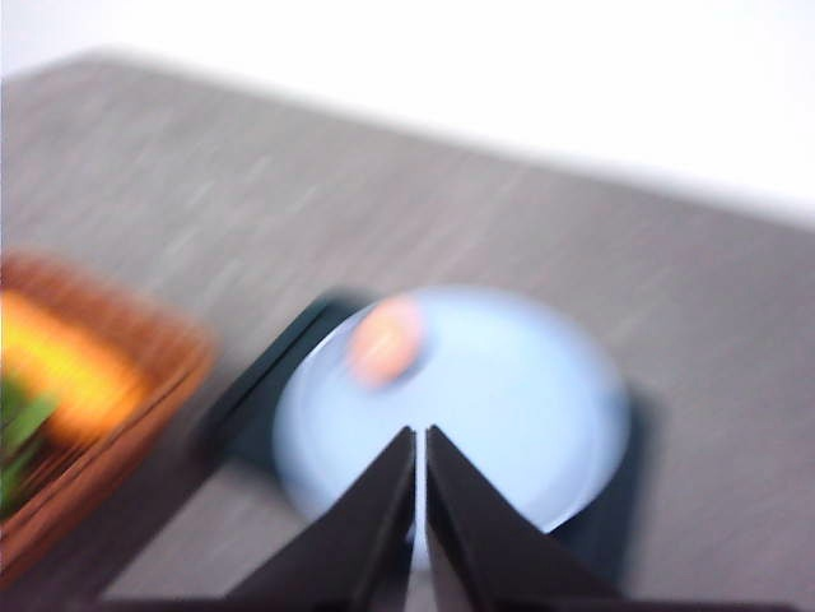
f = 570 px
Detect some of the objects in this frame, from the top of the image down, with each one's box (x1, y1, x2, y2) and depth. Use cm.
- brown basket: [0, 252, 213, 588], 33.7 cm
- light blue plate: [273, 287, 628, 565], 38.9 cm
- yellow orange vegetable: [1, 291, 146, 445], 31.7 cm
- orange round object: [349, 297, 424, 386], 36.9 cm
- green vegetable: [0, 376, 56, 516], 30.8 cm

